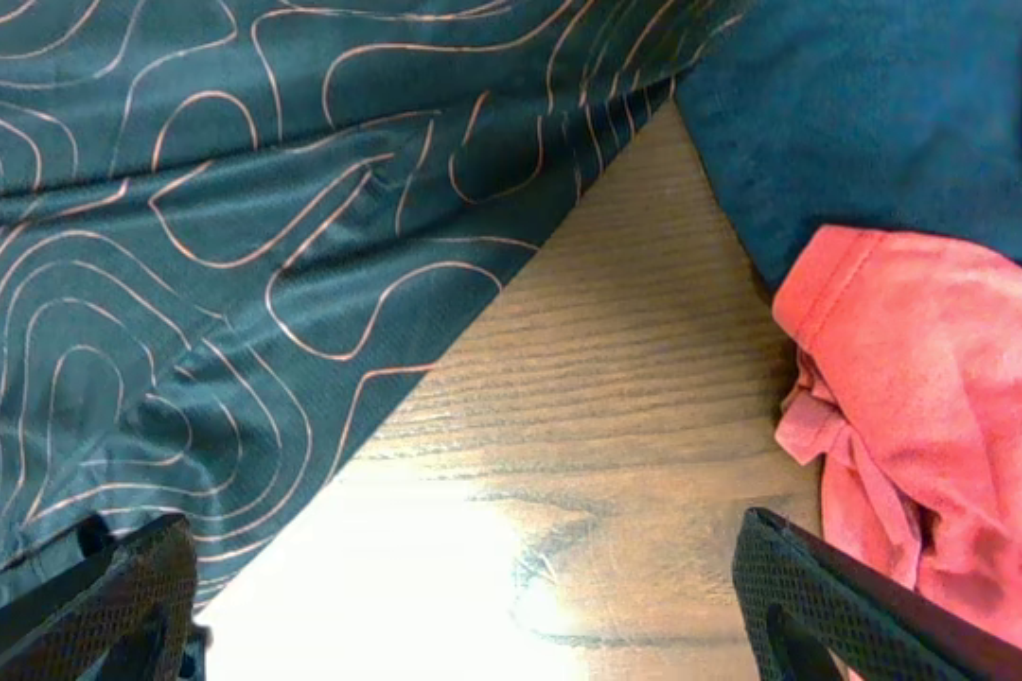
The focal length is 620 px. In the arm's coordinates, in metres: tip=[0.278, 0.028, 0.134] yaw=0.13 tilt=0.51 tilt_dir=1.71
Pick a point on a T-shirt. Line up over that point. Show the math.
T-shirt: at (939, 379)
Spot straight below the gripper: (462, 459)
Gap right in the picture ~ 0.153 m
Gap up in the picture ~ 0.031 m
Picture right, in the arm's axes = (cos(yaw), sin(yaw)) = (cos(0.13), sin(0.13)) = (0.992, 0.130)
Picture up, in the arm's axes = (-sin(yaw), cos(yaw)) = (-0.130, 0.992)
Move = gap right * picture right + gap up * picture up = 0.153 * (0.992, 0.130) + 0.031 * (-0.130, 0.992) = (0.148, 0.051) m
New position = tip + move = (0.278, 0.028) + (0.148, 0.051) = (0.426, 0.079) m
Distance to move = sqrt(0.148**2 + 0.051**2) = 0.157 m
Lined up before moving (within 0.02 m)? 0.157 >= 0.02, so no
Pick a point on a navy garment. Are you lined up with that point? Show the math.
Navy garment: at (884, 114)
Spot straight below the gripper: (462, 459)
Gap right in the picture ~ 0.157 m
Gap up in the picture ~ 0.132 m
Picture right, in the arm's axes = (cos(yaw), sin(yaw)) = (cos(0.13), sin(0.13)) = (0.992, 0.130)
Picture up, in the arm's axes = (-sin(yaw), cos(yaw)) = (-0.130, 0.992)
Move = gap right * picture right + gap up * picture up = 0.157 * (0.992, 0.130) + 0.132 * (-0.130, 0.992) = (0.139, 0.151) m
New position = tip + move = (0.278, 0.028) + (0.139, 0.151) = (0.417, 0.179) m
Distance to move = sqrt(0.139**2 + 0.151**2) = 0.205 m
Lined up (within 0.02 m)? 0.205 >= 0.02, so no
